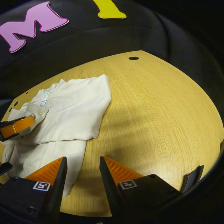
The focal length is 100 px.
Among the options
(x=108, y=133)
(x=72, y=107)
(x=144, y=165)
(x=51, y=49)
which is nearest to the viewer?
(x=144, y=165)

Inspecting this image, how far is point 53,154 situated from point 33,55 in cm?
59.8

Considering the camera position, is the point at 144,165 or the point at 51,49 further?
the point at 51,49

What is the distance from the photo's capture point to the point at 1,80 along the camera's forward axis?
1.083 ft

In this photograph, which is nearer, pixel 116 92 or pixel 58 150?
pixel 58 150

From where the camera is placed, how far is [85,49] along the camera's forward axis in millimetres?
465

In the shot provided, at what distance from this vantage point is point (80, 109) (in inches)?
9.54

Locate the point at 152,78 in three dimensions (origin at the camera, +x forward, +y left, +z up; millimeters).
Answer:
(308, -149, 127)

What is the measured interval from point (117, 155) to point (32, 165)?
9.10 inches

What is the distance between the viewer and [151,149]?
171 millimetres

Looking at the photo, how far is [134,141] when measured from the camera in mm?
190

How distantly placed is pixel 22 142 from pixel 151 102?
17.01 inches

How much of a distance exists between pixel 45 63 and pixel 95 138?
58.8 cm

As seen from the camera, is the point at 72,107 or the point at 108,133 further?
the point at 72,107

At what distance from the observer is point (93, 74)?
0.42 meters

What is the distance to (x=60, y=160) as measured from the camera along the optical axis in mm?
117

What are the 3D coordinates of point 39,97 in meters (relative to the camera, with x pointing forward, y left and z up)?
(0.401, 0.355, 0.089)

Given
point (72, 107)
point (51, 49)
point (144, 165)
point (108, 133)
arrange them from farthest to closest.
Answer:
1. point (51, 49)
2. point (72, 107)
3. point (108, 133)
4. point (144, 165)

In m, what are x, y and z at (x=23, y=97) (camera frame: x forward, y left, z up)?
(0.506, 0.628, 0.129)

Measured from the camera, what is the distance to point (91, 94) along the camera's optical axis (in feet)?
0.92

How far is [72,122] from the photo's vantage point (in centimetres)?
21.5

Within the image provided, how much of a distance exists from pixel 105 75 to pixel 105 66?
191 millimetres

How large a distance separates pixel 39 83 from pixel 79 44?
1.430 feet
